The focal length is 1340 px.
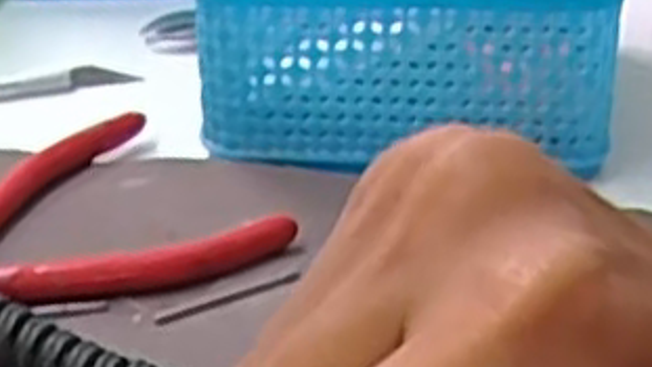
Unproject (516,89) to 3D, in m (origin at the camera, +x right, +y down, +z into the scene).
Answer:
(0.057, -0.028, 0.399)

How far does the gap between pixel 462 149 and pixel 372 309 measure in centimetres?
2.5

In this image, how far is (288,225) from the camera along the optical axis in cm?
37.5

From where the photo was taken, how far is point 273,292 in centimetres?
35.7

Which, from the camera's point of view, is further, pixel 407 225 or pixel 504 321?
pixel 407 225

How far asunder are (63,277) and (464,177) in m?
0.189

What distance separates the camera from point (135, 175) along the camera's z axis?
41.4 cm

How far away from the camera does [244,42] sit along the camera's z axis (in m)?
0.397

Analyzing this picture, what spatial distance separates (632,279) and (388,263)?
1.28 inches

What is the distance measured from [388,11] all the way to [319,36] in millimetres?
22

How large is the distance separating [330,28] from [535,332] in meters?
0.238

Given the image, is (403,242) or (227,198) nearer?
(403,242)

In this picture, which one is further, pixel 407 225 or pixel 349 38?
pixel 349 38

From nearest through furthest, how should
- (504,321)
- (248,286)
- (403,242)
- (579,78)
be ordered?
(504,321)
(403,242)
(248,286)
(579,78)

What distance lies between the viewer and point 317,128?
40.8 centimetres

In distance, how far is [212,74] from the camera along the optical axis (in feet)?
1.324

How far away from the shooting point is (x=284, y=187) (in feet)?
1.327

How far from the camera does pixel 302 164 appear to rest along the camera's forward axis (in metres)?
0.412

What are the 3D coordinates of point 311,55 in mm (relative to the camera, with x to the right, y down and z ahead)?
(-4, -38, 397)

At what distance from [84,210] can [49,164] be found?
2.7 centimetres

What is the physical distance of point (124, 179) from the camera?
412 millimetres

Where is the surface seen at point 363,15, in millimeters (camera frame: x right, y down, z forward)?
(11, -49, 390)

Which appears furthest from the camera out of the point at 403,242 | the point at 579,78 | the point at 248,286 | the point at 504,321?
the point at 579,78
